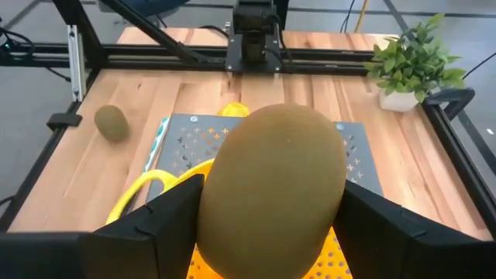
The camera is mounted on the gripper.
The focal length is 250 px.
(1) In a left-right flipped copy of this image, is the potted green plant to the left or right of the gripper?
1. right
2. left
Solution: 2
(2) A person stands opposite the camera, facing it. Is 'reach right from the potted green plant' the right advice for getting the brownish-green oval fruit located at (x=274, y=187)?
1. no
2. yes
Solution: 2
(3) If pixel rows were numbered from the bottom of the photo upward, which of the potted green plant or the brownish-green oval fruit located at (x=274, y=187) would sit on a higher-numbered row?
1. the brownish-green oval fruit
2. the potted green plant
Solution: 2
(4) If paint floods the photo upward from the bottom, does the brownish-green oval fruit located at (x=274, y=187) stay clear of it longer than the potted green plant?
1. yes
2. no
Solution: 2
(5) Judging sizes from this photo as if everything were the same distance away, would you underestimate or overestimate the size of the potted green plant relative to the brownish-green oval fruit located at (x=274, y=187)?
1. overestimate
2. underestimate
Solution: 2
